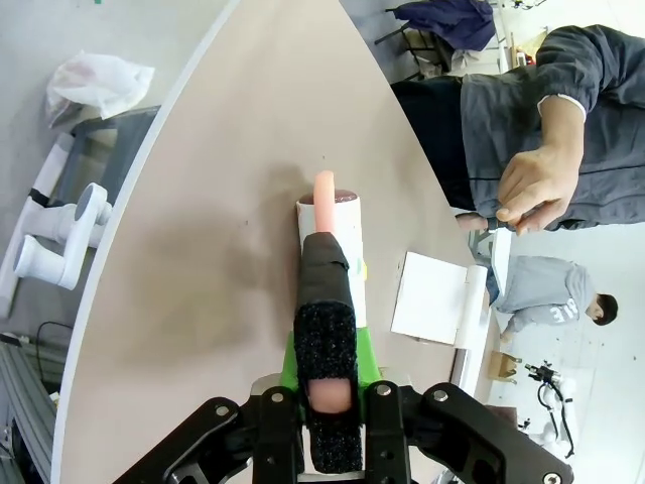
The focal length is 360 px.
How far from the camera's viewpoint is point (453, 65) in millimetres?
2395

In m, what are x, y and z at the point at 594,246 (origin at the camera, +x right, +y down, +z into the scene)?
(2.749, -0.150, 3.094)

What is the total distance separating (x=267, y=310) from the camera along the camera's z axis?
0.24 metres

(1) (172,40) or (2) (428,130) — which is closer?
(2) (428,130)

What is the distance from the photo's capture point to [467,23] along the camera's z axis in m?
1.97

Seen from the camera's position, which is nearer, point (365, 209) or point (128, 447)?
point (128, 447)

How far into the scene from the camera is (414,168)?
17.80 inches

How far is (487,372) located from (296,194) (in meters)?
2.69

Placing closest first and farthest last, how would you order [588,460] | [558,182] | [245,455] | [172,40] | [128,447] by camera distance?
1. [245,455]
2. [128,447]
3. [558,182]
4. [172,40]
5. [588,460]

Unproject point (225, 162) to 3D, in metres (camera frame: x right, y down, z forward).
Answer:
(-0.060, -0.057, 0.199)

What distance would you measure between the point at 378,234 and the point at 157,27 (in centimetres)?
107.3

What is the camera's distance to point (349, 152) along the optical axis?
0.31 metres

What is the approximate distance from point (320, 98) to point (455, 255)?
49.2 cm

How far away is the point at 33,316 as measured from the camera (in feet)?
2.35

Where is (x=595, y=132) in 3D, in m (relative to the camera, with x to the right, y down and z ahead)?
(0.506, -0.245, 0.534)

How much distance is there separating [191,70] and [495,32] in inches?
111.52

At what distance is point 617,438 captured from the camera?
102.49 inches

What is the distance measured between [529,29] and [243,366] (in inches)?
137.33

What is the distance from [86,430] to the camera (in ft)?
0.44

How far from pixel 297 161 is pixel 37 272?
0.21 meters

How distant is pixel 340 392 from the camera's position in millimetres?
109

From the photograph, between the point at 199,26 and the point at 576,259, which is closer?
the point at 199,26

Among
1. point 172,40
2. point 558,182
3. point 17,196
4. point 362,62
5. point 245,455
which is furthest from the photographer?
point 172,40
